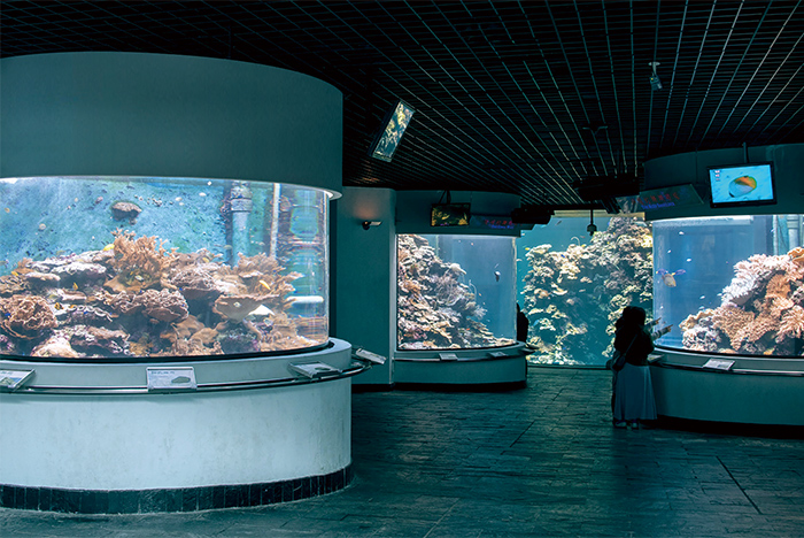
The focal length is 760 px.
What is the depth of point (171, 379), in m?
5.14
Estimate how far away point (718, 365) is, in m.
9.10
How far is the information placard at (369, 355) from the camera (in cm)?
663.3
